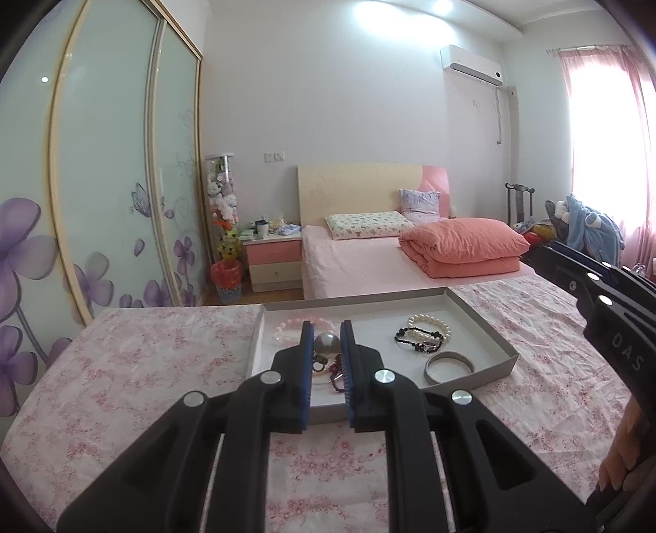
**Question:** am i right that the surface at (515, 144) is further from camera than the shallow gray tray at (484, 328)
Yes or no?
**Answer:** Yes

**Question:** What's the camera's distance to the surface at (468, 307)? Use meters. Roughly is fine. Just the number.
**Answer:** 0.36

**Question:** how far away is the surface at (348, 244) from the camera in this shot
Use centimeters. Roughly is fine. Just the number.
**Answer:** 172

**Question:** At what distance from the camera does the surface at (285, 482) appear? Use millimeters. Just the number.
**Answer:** 157

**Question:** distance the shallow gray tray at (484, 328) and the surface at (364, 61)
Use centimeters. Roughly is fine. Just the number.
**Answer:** 254

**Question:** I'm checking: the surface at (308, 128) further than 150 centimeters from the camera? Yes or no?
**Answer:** Yes

